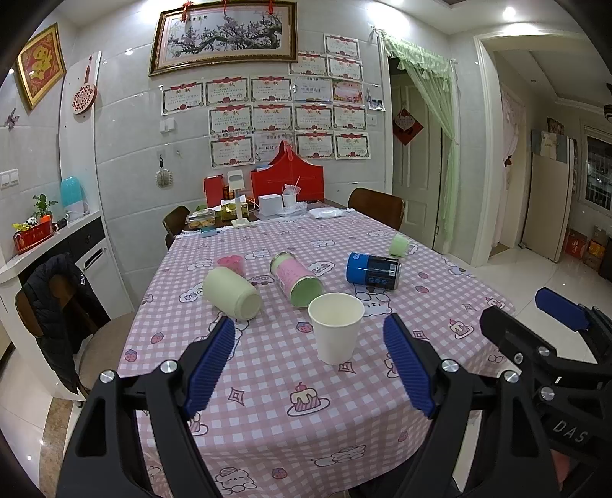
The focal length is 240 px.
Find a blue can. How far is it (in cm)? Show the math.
Location: (373, 269)
Endpoints: (370, 286), (375, 255)
Size in the image = √((375 - 370)² + (286 - 255)²) = 31 px
True size ≈ 6.5 cm
Depth = focal length × true size / size in the image = 240 × 6.5 / 31 = 50.3 cm
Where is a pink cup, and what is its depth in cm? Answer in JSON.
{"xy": [231, 264], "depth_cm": 48.2}
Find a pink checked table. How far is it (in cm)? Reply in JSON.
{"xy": [291, 413], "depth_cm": 24.0}
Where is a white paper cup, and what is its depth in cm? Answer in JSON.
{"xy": [336, 328], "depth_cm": 27.0}
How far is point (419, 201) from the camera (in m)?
2.337
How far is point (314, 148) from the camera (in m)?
1.448
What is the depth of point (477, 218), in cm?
187.3
